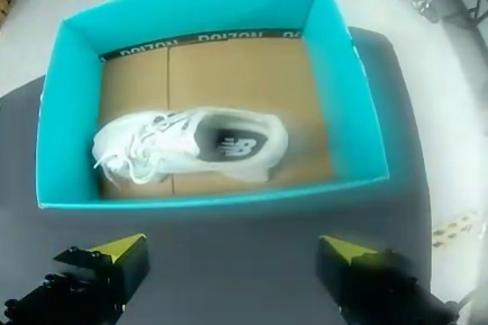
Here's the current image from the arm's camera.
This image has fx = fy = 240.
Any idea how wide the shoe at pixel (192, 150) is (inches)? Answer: Somewhere near 2.9 in.
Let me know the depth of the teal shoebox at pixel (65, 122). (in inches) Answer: Depth: 11.1 in.
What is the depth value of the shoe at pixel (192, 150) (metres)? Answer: 0.246 m or so.
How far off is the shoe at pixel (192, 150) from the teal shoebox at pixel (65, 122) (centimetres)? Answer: My estimate is 21.1 cm.
